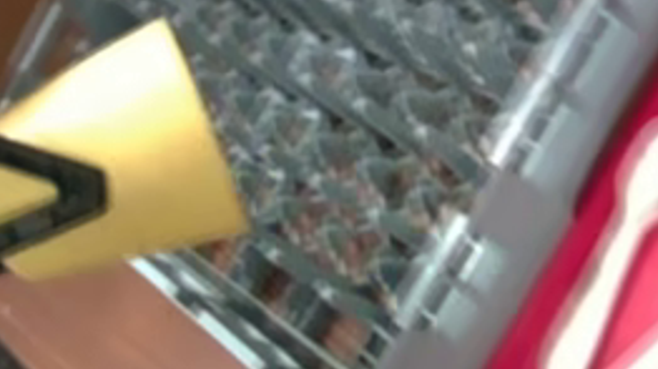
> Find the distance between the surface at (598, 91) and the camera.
44.7 centimeters
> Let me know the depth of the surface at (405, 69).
58.2 centimeters
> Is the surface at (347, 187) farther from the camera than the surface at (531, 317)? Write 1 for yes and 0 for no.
1
